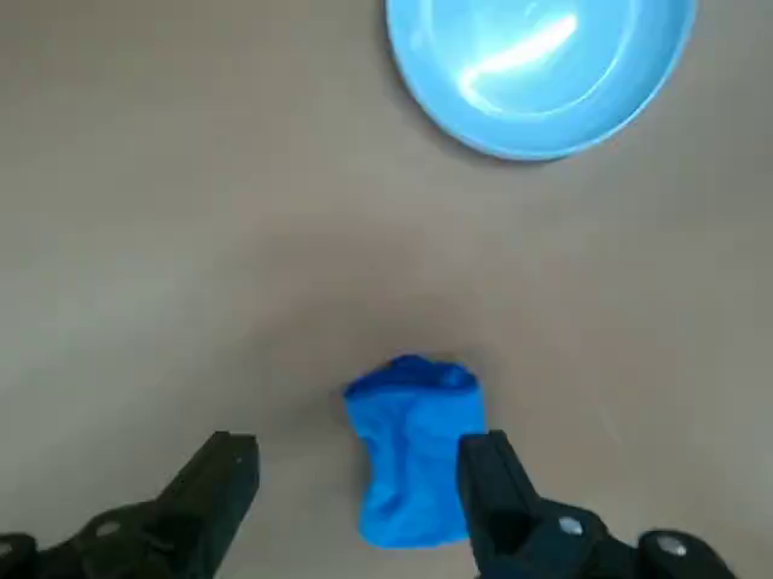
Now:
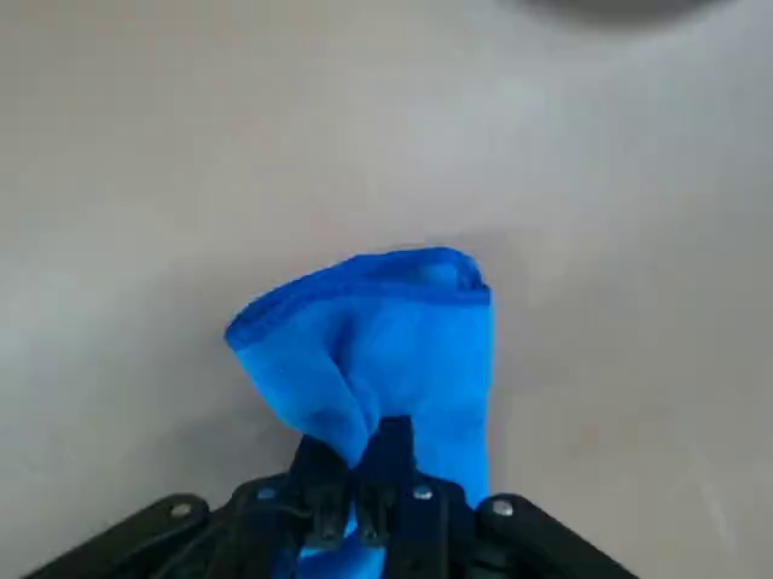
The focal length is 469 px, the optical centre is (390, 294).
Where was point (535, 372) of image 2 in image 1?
[494, 351]
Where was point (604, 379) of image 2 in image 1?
[533, 352]
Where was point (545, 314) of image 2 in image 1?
[496, 320]
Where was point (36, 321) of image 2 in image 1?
[228, 348]
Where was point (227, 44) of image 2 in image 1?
[314, 197]
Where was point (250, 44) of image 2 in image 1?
[326, 196]
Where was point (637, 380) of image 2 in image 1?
[552, 351]
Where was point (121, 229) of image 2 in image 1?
[267, 298]
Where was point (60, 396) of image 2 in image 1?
[244, 385]
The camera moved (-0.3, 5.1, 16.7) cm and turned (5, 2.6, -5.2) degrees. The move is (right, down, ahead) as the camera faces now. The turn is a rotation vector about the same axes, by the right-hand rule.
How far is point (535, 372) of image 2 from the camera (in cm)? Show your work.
Match in image 1: (494, 351)
Lens distortion: small
Corrected for the turn = (494, 351) rotated by (-5, -2.6, 5.2) degrees = (466, 401)
Shift in x = 466 - 535 = -69 px
Pixels from centre = 466 - 390 = 76 px
Depth = (focal length · move right - pixels from centre · move ahead) / shift = (469 · (-0.3) - 76 · 16.7) / (-69) = (-140.7 - 1269.2) / (-69) = -1409.9 / (-69) = 20.4 cm
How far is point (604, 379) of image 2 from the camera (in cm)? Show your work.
Match in image 1: (533, 352)
Lens distortion: small
Corrected for the turn = (533, 352) rotated by (-5, -2.6, 5.2) degrees = (504, 405)
Shift in x = 504 - 604 = -100 px
Pixels from centre = 504 - 390 = 114 px
Depth = (focal length · move right - pixels from centre · move ahead) / shift = (469 · (-0.3) - 114 · 16.7) / (-100) = (-140.7 - 1903.8) / (-100) = -2044.5 / (-100) = 20.4 cm
